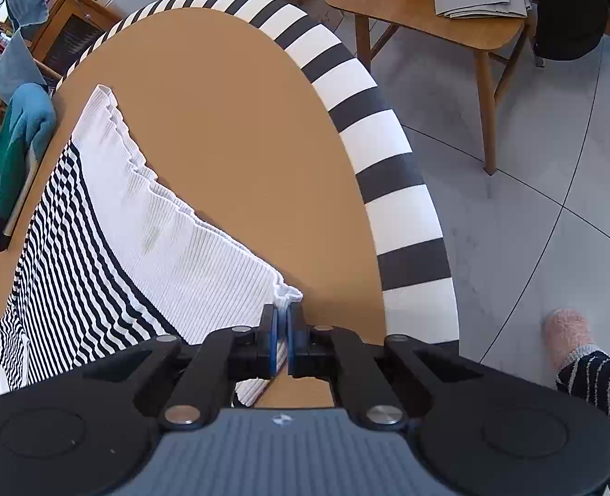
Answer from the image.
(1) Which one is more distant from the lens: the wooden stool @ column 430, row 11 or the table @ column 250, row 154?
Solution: Seen from the camera, of the wooden stool @ column 430, row 11 and the table @ column 250, row 154 the further one is the wooden stool.
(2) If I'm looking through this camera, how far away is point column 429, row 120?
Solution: Point column 429, row 120 has a depth from the camera of 918 millimeters.
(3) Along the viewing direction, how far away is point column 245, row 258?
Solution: The estimated depth of point column 245, row 258 from the camera is 190 millimeters.
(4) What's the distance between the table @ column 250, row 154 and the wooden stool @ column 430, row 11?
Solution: distance from the table @ column 250, row 154 to the wooden stool @ column 430, row 11 is roughly 538 millimeters
